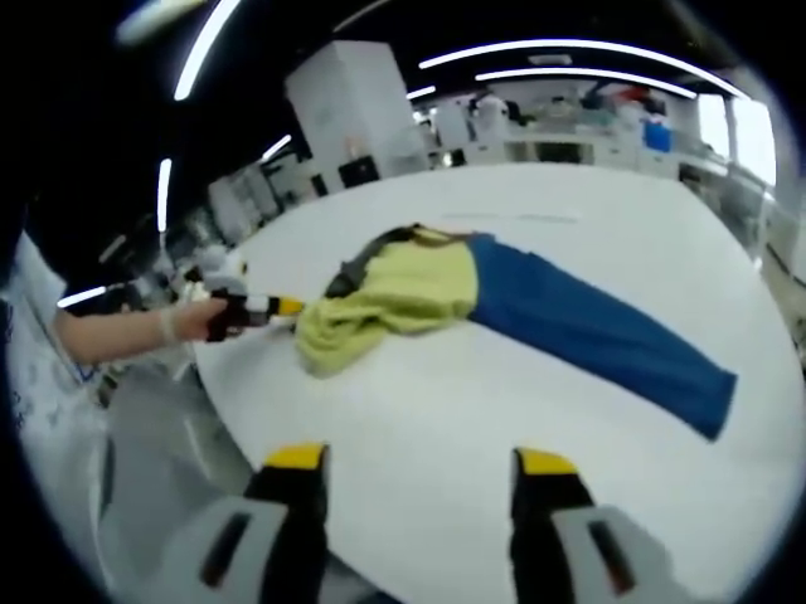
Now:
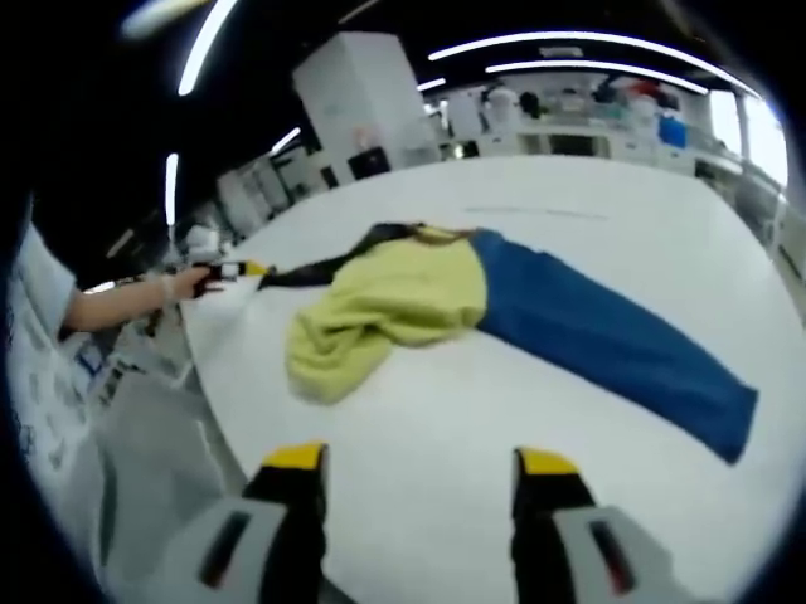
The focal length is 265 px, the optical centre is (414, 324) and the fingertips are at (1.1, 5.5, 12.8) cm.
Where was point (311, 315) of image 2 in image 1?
[321, 309]
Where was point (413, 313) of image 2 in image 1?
[411, 307]
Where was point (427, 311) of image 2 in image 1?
[424, 305]
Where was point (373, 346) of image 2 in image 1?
[370, 334]
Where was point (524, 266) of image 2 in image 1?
[513, 265]
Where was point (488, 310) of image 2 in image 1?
[478, 302]
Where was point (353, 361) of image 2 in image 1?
[352, 348]
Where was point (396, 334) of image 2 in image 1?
[392, 324]
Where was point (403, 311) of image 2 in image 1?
[402, 305]
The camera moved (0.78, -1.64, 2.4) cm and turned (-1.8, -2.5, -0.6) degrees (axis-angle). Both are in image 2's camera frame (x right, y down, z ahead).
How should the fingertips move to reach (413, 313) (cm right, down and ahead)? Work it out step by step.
In image 1: (411, 307)
Lens distortion: too large to triangulate
Depth by eye ≈ 26.5 cm
Right of the camera = (x - centre x) * depth / focal length = (413 - 414) * 26.5 / 265 = -0.1 cm
Down from the camera = (y - centre y) * depth / focal length = (313 - 324) * 26.5 / 265 = -1.1 cm
From the fingertips = (right, down, depth) - fingertips = (-0.1, -1.1, 26.5) - (1.1, 5.5, 12.8) = (-1.2, -6.6, 13.7) cm
Between the fingers? no
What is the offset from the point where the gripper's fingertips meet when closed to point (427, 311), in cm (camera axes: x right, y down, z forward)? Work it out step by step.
In image 1: (424, 305)
Lens distortion: small
Without the rotation = (424, 305) rotated by (1.8, 2.5, 0.6) degrees = (436, 297)
Parallax in y = 297 - 311 = -14 px
Pixels from centre = 297 - 324 = -27 px
Depth = (focal length * move down - pixels from centre * move ahead) / parallax = (265 * (-1.64) - (-27) * 2.4) / (-14) = (-434.6 - (-64.8)) / (-14) = -369.8 / (-14) = 26.4 cm
Right of the camera = (x - centre x) * depth / focal length = (427 - 414) * 26.4 / 265 = 1.3 cm
Down from the camera = (y - centre y) * depth / focal length = (311 - 324) * 26.4 / 265 = -1.3 cm
From the fingertips = (right, down, depth) - fingertips = (1.3, -1.3, 26.4) - (1.1, 5.5, 12.8) = (0.2, -6.8, 13.6) cm
Between the fingers? no
